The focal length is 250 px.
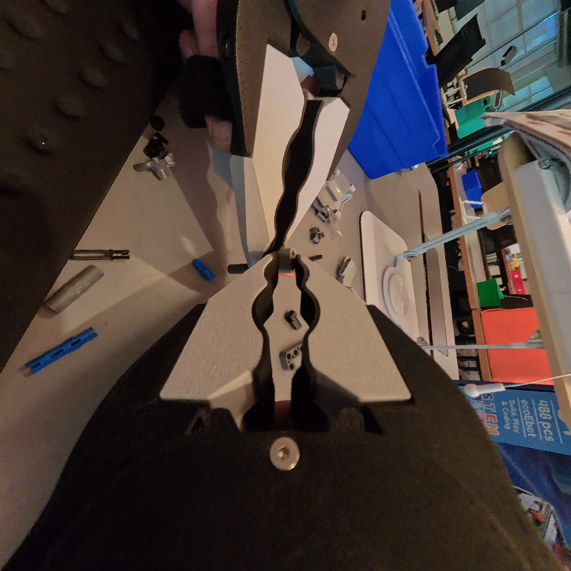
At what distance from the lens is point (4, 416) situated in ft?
0.316

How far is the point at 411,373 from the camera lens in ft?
0.231

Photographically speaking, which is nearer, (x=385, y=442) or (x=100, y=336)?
(x=385, y=442)

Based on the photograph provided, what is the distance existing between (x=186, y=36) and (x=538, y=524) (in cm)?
48.6

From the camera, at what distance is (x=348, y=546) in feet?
0.131

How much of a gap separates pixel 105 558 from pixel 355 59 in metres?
0.183

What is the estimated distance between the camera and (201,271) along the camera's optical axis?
0.521 ft

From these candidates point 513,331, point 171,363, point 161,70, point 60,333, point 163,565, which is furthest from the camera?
point 513,331

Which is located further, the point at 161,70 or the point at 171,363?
the point at 161,70

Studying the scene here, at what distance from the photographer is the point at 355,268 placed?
29.9 cm

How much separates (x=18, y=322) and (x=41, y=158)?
0.065 m

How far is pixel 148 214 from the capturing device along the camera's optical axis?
14.5 cm

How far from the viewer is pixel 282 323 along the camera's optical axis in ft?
0.676

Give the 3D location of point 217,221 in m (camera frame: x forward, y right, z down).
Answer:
(0.178, -0.049, -0.046)

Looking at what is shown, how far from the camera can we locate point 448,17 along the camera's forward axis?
4.456 m

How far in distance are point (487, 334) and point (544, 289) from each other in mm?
1535

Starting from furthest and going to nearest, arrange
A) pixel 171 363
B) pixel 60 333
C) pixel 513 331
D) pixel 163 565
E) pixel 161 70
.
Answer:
pixel 513 331 > pixel 161 70 > pixel 60 333 > pixel 171 363 > pixel 163 565

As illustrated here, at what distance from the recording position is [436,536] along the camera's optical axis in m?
0.041

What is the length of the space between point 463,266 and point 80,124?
6.742ft

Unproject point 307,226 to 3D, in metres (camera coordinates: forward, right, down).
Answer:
(0.253, 0.022, -0.060)

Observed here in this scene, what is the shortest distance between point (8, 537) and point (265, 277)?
0.430ft

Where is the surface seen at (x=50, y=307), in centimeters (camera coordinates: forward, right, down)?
(10.5, -9.7, 0.9)
